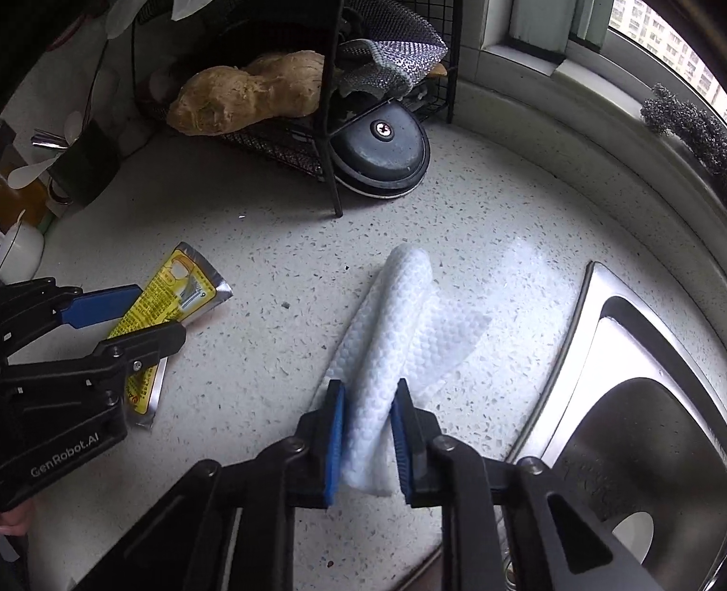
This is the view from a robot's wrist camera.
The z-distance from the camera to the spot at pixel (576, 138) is 6 inches.
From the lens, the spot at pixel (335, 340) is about 5 inches away.
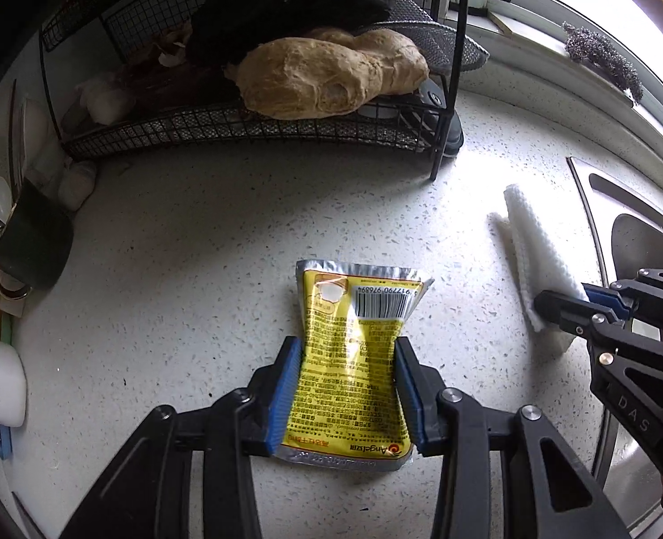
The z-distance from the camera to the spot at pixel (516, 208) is 5 inches.
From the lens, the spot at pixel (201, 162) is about 7 inches away.
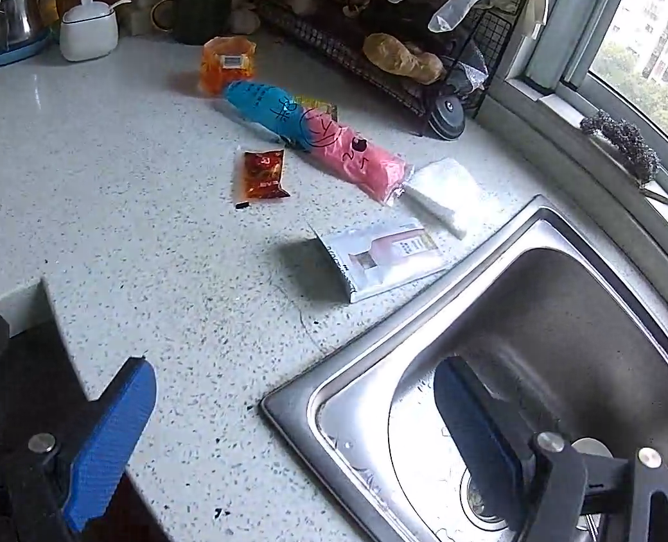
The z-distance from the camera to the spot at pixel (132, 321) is 8 inches.
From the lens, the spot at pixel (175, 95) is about 15 inches away.
